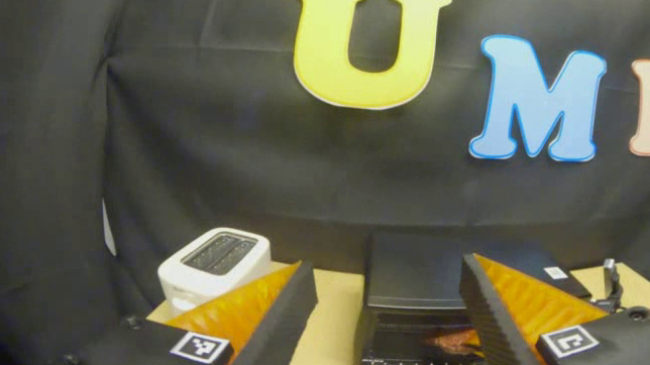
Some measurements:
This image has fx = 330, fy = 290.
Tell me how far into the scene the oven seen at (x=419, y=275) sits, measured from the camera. Roughly 459mm from the viewpoint.
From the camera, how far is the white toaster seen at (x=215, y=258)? It's 522mm away.
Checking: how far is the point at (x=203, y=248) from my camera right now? Somewhere near 547mm.
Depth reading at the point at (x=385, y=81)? I'd say 639mm.
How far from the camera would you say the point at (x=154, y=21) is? Roughly 658mm from the viewpoint.
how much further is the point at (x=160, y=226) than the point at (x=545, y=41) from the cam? The point at (x=160, y=226) is 291mm farther back.
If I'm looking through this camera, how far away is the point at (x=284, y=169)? Its depth is about 732mm.
